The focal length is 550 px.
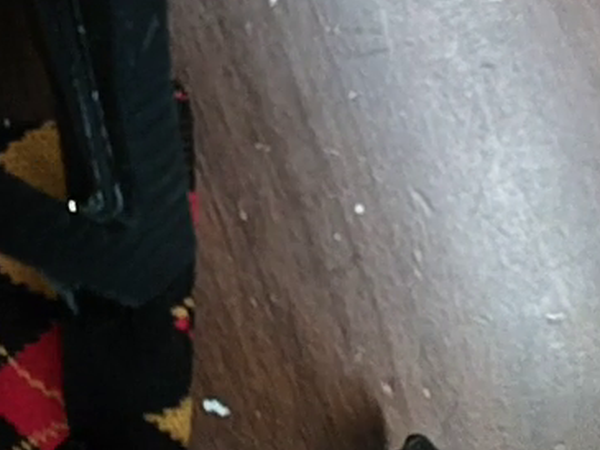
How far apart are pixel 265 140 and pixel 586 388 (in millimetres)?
87

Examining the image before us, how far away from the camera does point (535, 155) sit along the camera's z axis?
4.04 inches

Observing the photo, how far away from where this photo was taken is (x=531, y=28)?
0.328 ft

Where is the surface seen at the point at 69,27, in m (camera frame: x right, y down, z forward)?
(-0.033, -0.028, 0.071)

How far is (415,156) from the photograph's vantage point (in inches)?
4.01

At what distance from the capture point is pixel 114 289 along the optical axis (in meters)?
0.083

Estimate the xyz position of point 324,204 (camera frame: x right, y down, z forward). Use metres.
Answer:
(0.005, -0.004, 0.102)

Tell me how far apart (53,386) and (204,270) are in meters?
0.038

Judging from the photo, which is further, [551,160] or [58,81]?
[551,160]

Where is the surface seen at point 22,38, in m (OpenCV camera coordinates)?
(-0.055, -0.037, 0.097)

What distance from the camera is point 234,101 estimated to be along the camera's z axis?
0.100 meters

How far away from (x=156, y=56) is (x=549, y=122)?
76mm

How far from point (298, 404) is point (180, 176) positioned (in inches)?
2.06

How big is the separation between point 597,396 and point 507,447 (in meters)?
0.023

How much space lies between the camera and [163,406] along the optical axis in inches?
3.69

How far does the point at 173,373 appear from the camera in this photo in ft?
0.309

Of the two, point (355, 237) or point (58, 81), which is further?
point (355, 237)

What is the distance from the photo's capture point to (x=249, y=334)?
4.12 inches

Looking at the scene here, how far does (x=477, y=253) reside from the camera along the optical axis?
0.342ft

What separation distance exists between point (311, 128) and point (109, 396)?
0.061m
